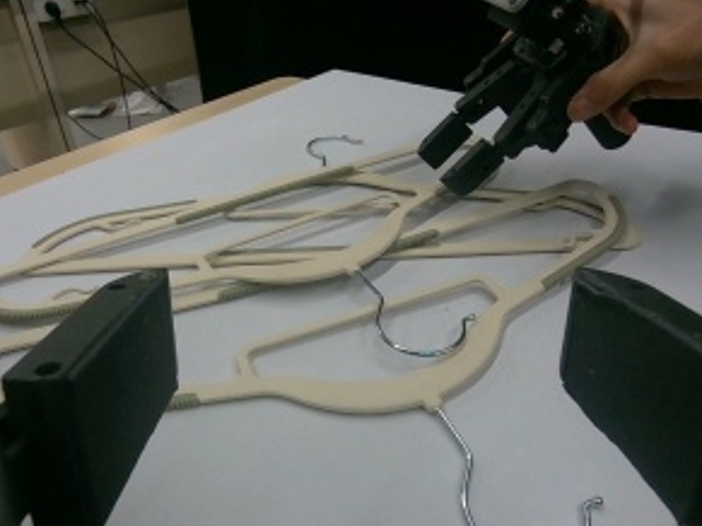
Please estimate how far the spot at pixel <278, 71> lies from the wall socket at <63, 3>. I need it in centimetres.

63.5 centimetres.

Work out how far the spot at pixel <10, 150> is from the spot at pixel <259, 406>. I need it in centimetres.

211.0 centimetres.

